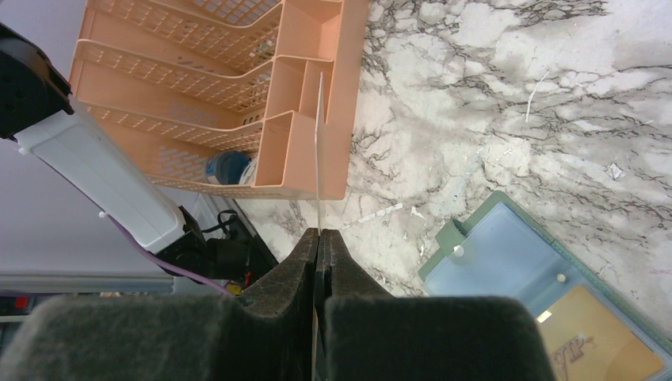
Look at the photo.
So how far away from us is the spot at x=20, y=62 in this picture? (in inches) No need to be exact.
about 11 in

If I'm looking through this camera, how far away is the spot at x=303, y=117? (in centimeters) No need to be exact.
about 38 cm

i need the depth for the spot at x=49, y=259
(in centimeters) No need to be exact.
about 65 cm

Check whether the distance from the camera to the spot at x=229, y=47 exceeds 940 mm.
no

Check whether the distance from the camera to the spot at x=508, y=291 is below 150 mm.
no

